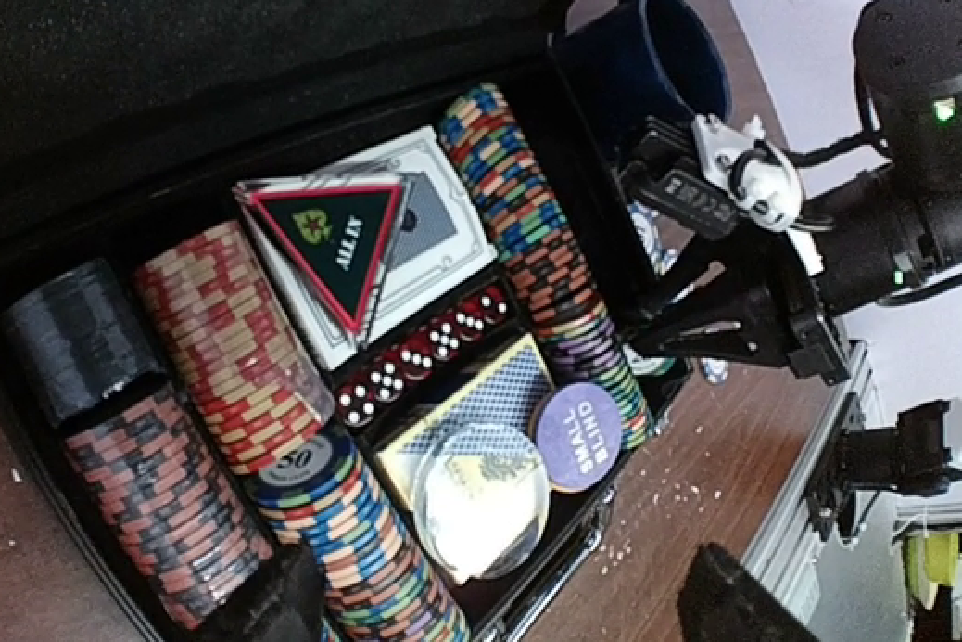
> In this wrist-cam shot, is the case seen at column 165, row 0 right of the fingers?
nope
> In this wrist-cam shot, is the purple disc seen at column 577, row 433 right of the fingers?
yep
> In this wrist-cam shot, is the dark blue cup right of the fingers?
yep
> In the hand cam, gripper up or down to aim squarely at the dark blue cup?
up
